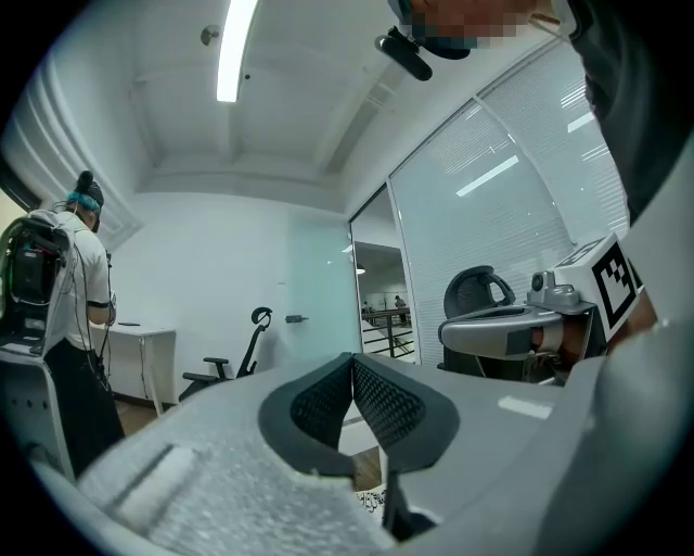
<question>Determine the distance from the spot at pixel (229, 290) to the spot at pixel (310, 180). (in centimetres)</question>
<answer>Best guess: 194 centimetres.</answer>
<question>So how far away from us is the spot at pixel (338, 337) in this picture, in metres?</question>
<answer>That's 1.89 metres.</answer>
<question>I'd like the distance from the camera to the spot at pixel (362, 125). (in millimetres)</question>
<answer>1966 millimetres or so.</answer>
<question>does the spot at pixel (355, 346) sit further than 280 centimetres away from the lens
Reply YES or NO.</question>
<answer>NO</answer>
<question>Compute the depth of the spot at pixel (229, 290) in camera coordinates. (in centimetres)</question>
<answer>Approximately 148 centimetres.</answer>
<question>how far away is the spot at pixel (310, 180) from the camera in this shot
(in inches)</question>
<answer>About 91 inches from the camera.</answer>
